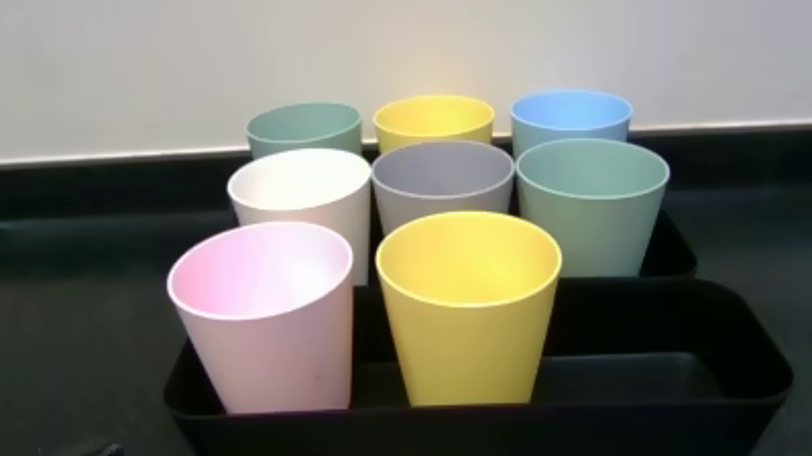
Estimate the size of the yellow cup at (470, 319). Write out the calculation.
Actual span ~ 8.5 cm
Opposite edges: (467, 211), (474, 401)
Span in the image = sqrt((474 - 467)**2 + (401 - 211)**2) = 190 px
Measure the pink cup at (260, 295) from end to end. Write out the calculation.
Actual span ~ 8.0 cm
Opposite edges: (260, 224), (260, 412)
Span in the image = 412 - 224 = 188 px
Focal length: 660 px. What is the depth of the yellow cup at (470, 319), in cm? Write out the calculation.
Distance = focal length * actual span / span in the image = 660 * 8.5 / 190 = 29.5 cm
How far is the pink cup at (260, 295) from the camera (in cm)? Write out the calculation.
Distance = focal length * actual span / span in the image = 660 * 8.0 / 188 = 28.1 cm
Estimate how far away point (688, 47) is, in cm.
44.2
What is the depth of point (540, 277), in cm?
27.8
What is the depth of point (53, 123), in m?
0.478
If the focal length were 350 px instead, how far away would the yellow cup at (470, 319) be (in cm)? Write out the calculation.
Distance = focal length * actual span / span in the image = 350 * 8.5 / 190 = 15.7 cm
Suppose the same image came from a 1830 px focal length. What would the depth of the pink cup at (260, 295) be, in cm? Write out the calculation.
Distance = focal length * actual span / span in the image = 1830 * 8.0 / 188 = 77.9 cm
